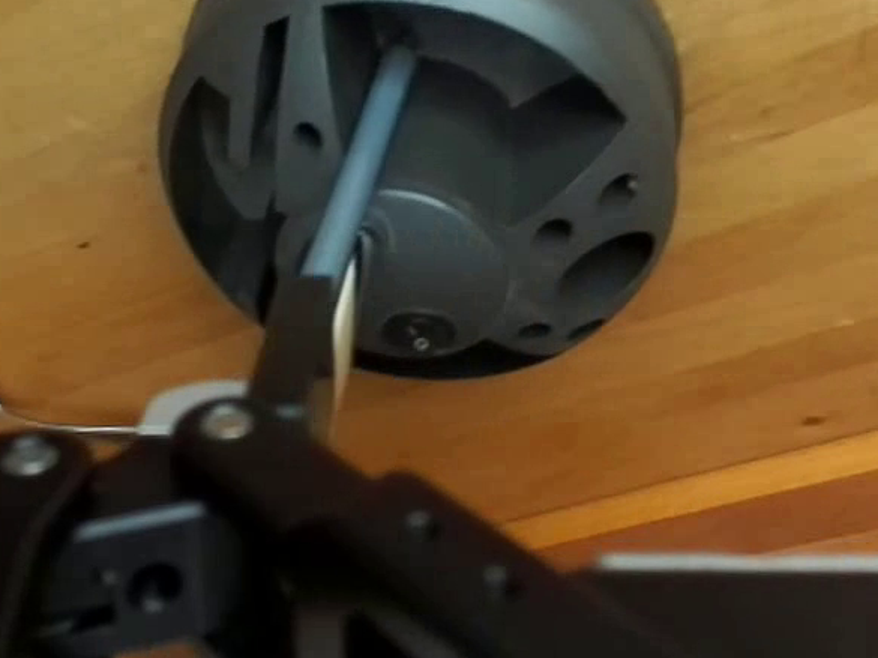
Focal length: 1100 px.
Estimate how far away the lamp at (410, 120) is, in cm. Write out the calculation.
Real span ≈ 15.2 cm
Edges: (181, 46), (674, 207)
Span in pixels = √((674 - 181)² + (207 - 46)²) = 519 px
Depth = focal length × real span / span in pixels = 1100 × 15.2 / 519 = 32.2 cm
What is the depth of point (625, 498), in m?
0.51
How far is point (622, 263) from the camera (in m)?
0.35
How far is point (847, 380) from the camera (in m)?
0.45
